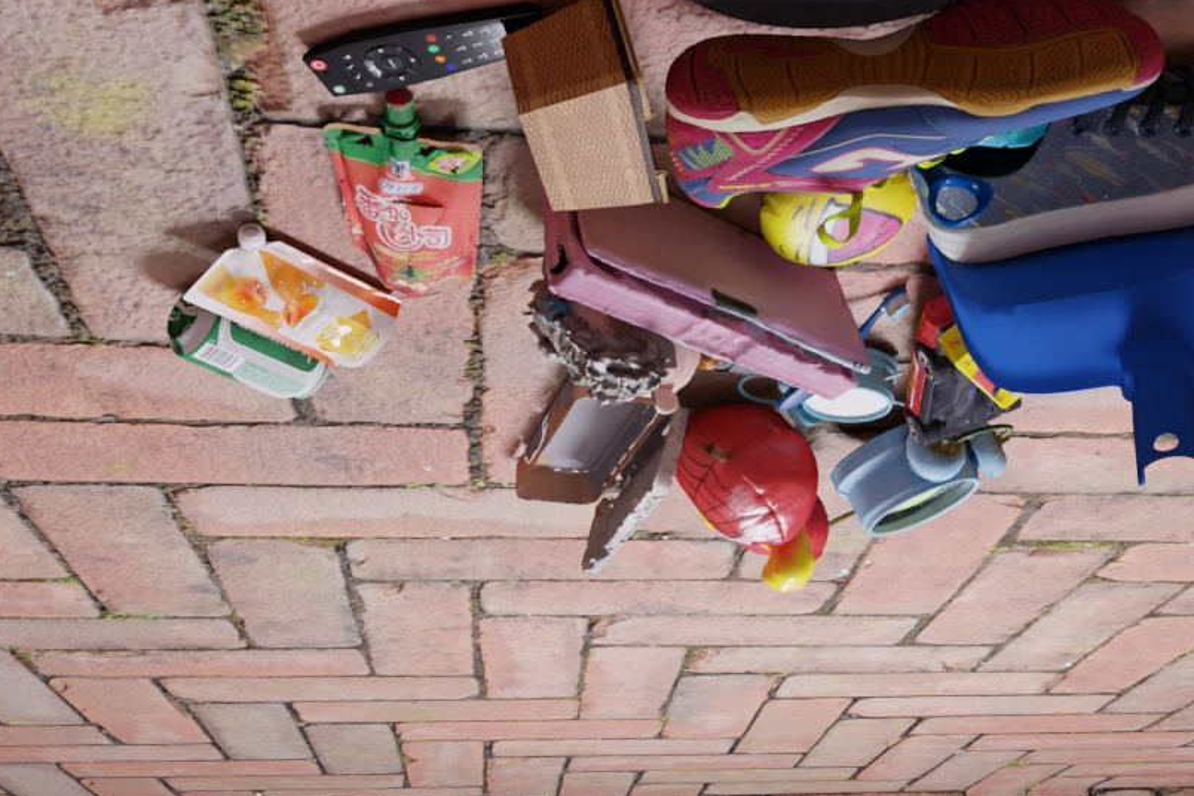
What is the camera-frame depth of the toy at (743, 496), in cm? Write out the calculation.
Edges: (689, 415), (823, 551)
Physical span across the view: about 15.2 cm
Apparent span = sqrt((823 - 689)^2 + (551 - 415)^2) = 191 px
Focal length: about 1360 px
Distance from the camera = focal length * physical span / apparent span = 1360 * 15.2 / 191 = 108.2 cm
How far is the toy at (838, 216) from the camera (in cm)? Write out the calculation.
Edges: (760, 228), (917, 205)
Physical span across the view: about 9.2 cm
Apparent span = sqrt((917 - 760)^2 + (228 - 205)^2) = 159 px
Distance from the camera = focal length * physical span / apparent span = 1360 * 9.2 / 159 = 78.7 cm
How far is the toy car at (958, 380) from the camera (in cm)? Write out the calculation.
Edges: (926, 300), (1007, 411)
Physical span across the view: about 9.7 cm
Apparent span = sqrt((1007 - 926)^2 + (411 - 300)^2) = 137 px
Distance from the camera = focal length * physical span / apparent span = 1360 * 9.7 / 137 = 96.3 cm
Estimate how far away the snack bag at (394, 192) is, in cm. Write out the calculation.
Edges: (406, 88), (406, 296)
Physical span across the view: about 11.7 cm
Apparent span = 296 - 88 = 208 px
Distance from the camera = focal length * physical span / apparent span = 1360 * 11.7 / 208 = 76.5 cm
